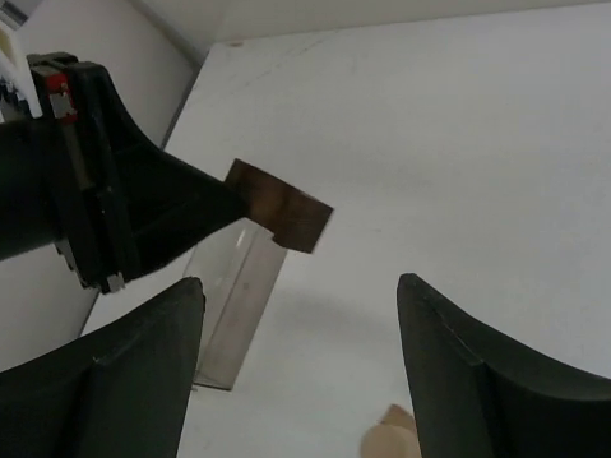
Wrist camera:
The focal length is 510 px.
Input: Depth of the point at (342, 336) from the viewer? (in inches)
Output: About 19.6 inches.
Input: i need the depth for the point at (573, 157)
(in inches)
Output: About 17.5 inches.
Input: Along the viewing direction, how far away is the point at (540, 264)? (in inches)
Output: About 16.8 inches.
Input: Taking the point at (512, 375) as the reference, how far behind it is the point at (467, 144) in depth? (in inches)
Output: About 17.1 inches.
Input: Which is nearer in depth, the point at (565, 144) or the point at (51, 435)?
Output: The point at (51, 435).
